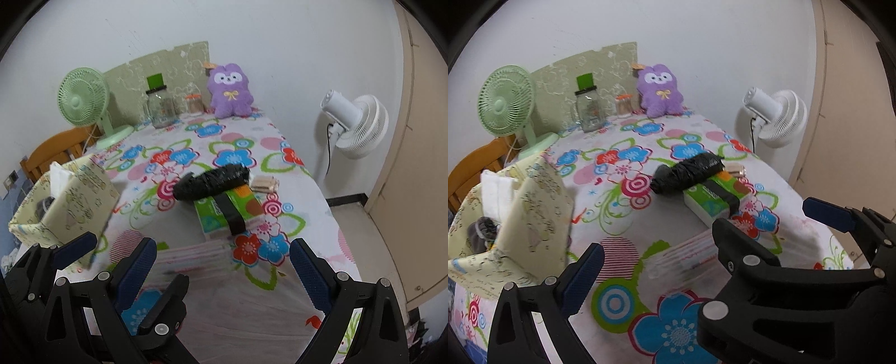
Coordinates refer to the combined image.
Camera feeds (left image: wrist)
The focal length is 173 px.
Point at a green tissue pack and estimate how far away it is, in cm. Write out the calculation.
Location: (226, 213)
Endpoints: (201, 222), (259, 203)
Span in pixels = √((259 − 201)² + (222 − 203)²) = 61 px
Actual span ≈ 7.3 cm
Distance from the camera = focal length × actual span ÷ span in pixels = 173 × 7.3 ÷ 61 = 20.7 cm
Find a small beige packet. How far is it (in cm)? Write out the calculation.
Location: (264, 183)
Endpoints: (249, 182), (278, 186)
Span in pixels = √((278 − 249)² + (186 − 182)²) = 29 px
Actual span ≈ 4.3 cm
Distance from the camera = focal length × actual span ÷ span in pixels = 173 × 4.3 ÷ 29 = 25.7 cm
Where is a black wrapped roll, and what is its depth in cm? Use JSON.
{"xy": [213, 182], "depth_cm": 22.9}
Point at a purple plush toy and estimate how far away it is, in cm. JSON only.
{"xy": [230, 89], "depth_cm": 47.4}
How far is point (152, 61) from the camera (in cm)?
48.0
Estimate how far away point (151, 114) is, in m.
0.50
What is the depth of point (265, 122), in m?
0.46
